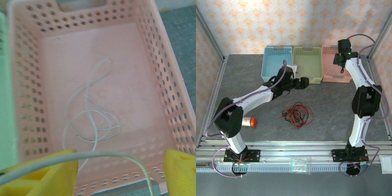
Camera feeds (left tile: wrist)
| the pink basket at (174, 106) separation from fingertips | 16 cm |
